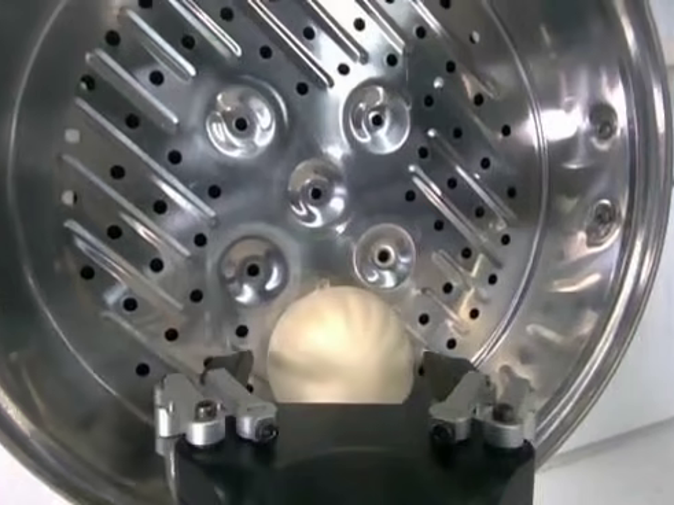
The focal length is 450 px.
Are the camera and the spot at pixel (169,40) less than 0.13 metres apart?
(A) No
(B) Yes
A
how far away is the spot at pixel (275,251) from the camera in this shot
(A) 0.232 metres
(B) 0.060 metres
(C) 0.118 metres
A
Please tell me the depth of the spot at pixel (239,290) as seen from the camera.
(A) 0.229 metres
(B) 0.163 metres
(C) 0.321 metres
A
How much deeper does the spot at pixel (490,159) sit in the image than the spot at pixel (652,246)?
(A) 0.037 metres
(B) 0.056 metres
B
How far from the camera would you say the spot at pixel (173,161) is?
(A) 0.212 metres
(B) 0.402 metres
A
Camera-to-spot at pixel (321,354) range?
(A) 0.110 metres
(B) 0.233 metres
B
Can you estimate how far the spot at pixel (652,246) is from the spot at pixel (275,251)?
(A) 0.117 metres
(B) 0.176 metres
B
